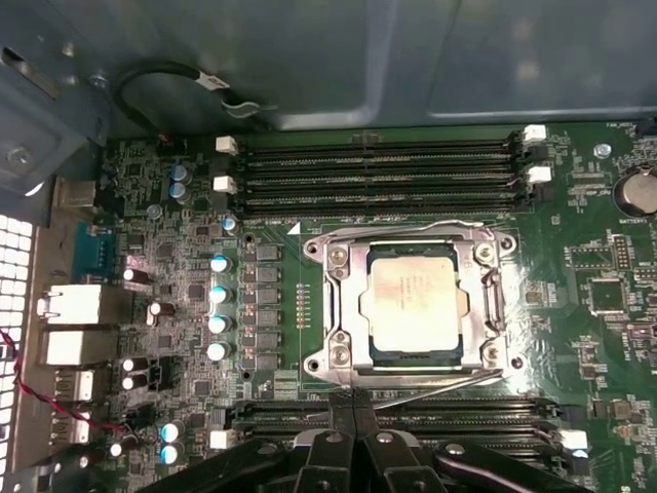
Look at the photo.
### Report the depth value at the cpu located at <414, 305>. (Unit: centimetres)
I'd say 18.6 centimetres.

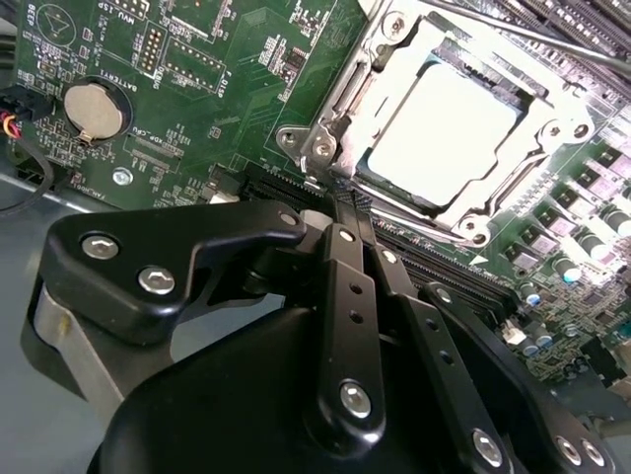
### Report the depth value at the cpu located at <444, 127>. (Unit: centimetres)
I'd say 13.7 centimetres.

